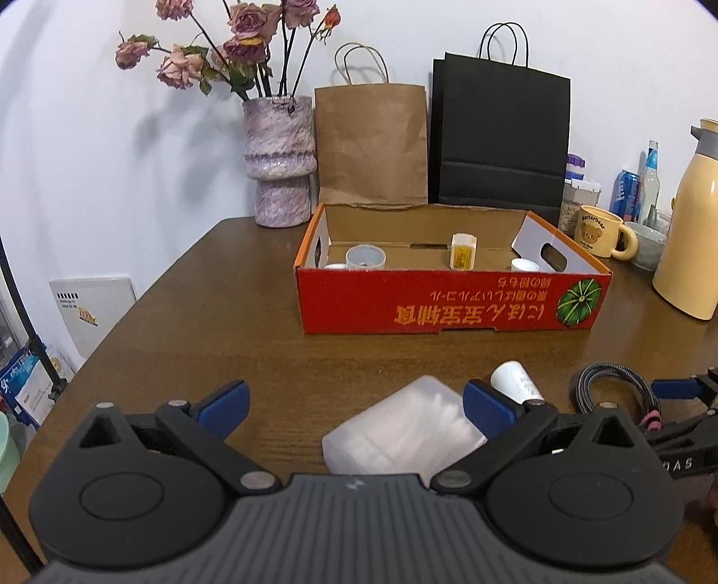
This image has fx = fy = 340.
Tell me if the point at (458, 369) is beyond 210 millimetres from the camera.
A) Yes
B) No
A) Yes

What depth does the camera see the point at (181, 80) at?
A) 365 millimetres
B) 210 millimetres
A) 365 millimetres

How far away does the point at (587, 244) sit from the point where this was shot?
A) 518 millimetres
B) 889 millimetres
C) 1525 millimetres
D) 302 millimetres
A) 518 millimetres

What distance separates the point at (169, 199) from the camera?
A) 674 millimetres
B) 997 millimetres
A) 674 millimetres

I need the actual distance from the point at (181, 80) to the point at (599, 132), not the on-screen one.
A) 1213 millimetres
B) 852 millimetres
B) 852 millimetres

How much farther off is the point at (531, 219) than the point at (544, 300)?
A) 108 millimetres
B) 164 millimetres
B) 164 millimetres

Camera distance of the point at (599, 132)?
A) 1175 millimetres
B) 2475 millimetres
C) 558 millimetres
C) 558 millimetres

